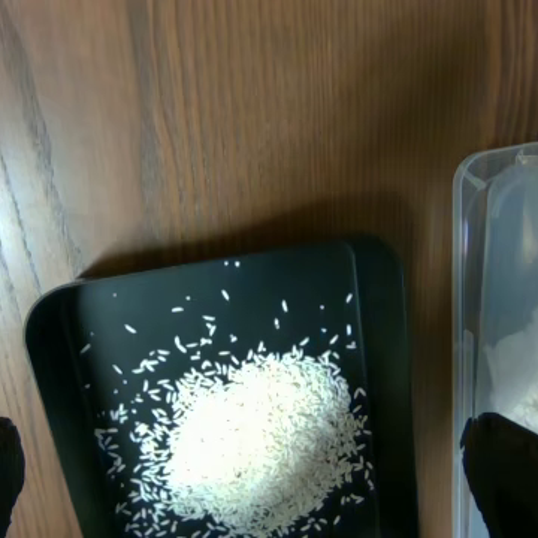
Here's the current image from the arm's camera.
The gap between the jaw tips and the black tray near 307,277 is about 0.19 m.
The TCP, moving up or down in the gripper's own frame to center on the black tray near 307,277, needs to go 0.06 m down.
